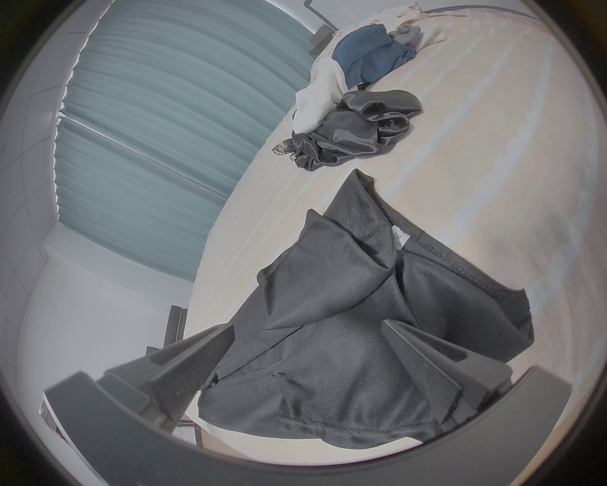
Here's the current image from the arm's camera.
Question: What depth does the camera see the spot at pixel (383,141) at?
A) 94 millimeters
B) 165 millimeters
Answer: B) 165 millimeters

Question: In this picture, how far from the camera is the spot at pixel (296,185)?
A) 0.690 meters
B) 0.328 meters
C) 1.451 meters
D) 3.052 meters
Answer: B) 0.328 meters

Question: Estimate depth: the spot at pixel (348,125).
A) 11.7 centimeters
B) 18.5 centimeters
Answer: B) 18.5 centimeters

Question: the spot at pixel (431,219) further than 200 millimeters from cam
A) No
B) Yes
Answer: A) No

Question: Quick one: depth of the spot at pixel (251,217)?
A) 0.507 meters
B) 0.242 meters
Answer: A) 0.507 meters

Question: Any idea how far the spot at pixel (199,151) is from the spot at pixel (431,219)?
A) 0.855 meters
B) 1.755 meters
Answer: B) 1.755 meters

